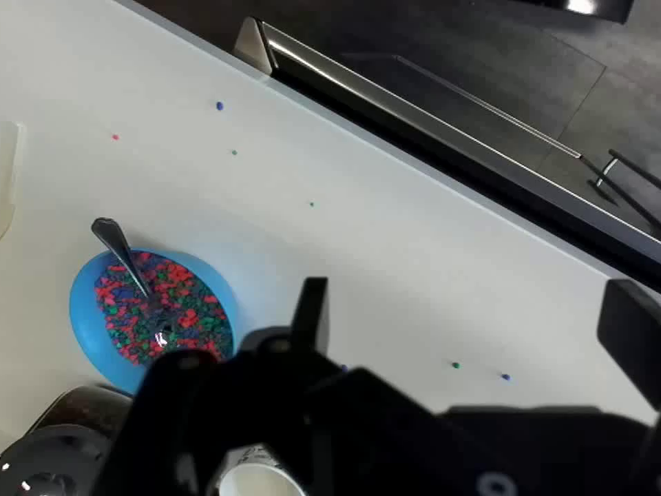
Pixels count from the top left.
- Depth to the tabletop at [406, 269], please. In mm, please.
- Around 497 millimeters
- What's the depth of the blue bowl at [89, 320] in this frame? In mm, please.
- Around 545 millimeters
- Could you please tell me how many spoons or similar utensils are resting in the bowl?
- Just one.
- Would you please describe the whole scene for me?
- A blue bowl full of small red, green and dark blue pieces sits on a white surface with a metal utensil resting in it, and a few loose pieces are scattered nearby. Dark gripper parts fill much of the lower edge, with part of a pale cup and a shiny metallic object also visible near the bottom. Beyond the edge of the surface there is a dark, grey area.
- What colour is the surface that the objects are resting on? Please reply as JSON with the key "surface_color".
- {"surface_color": "white"}
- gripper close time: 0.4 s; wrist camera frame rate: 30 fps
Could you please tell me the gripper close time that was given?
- The gripper close time given is 0.4 s.
